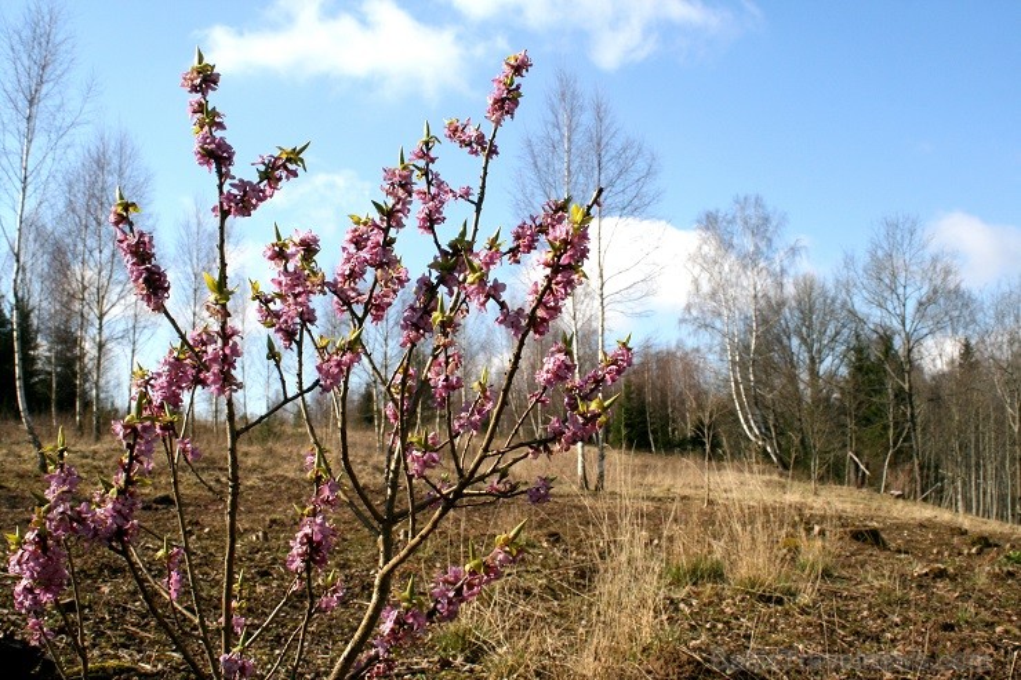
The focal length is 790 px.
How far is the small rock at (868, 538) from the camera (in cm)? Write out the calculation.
Endpoints: (847, 532), (887, 543)
Actual size ≈ 36.9 cm
Size in the image = √((887 − 847)² + (543 − 532)²) = 41 px
Distance = focal length × actual size / size in the image = 790 × 36.9 / 41 = 711.0 cm
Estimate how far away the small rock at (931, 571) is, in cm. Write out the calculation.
Endpoints: (913, 571), (949, 571)
Actual size ≈ 25.3 cm
Size in the image = 949 − 913 = 36 px
Distance = focal length × actual size / size in the image = 790 × 25.3 / 36 = 555.2 cm
